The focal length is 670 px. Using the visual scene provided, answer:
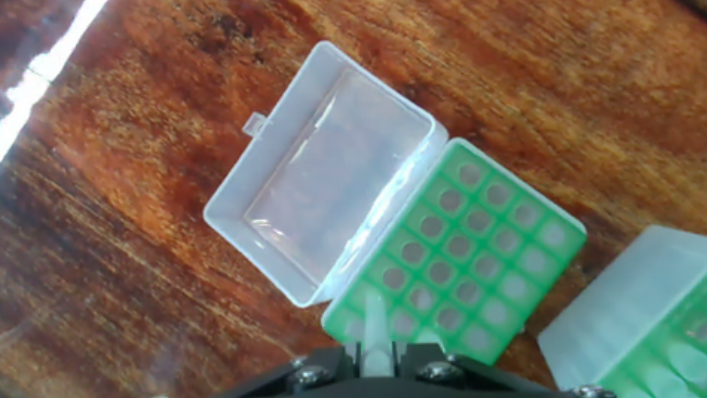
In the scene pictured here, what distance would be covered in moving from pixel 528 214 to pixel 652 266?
11.4 centimetres

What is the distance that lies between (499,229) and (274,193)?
0.506 ft

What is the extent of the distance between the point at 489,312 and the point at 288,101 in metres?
0.164

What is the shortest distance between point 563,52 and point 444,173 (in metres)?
0.175

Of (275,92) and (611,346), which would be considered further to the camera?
(275,92)

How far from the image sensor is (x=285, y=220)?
43.2 cm

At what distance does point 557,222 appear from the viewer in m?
0.342

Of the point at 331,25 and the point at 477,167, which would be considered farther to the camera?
the point at 331,25

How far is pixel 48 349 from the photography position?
1.662 ft

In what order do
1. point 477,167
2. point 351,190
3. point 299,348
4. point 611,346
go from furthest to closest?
1. point 299,348
2. point 351,190
3. point 611,346
4. point 477,167

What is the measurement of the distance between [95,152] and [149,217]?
2.36 inches

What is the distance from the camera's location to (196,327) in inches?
19.53

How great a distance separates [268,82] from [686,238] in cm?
29.1

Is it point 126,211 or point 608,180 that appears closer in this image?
point 608,180

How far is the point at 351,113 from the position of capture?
419mm

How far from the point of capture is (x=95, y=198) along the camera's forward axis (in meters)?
0.493

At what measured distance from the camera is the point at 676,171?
457 mm

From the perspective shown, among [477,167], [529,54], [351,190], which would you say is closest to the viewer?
[477,167]

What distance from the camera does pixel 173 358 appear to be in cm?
50.0

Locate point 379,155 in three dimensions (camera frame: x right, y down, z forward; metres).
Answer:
(0.016, -0.028, 0.422)

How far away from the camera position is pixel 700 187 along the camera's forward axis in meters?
0.457

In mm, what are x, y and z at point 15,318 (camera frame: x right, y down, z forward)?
(-244, 86, 506)

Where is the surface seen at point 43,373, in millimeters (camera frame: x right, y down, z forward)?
(-224, 126, 508)
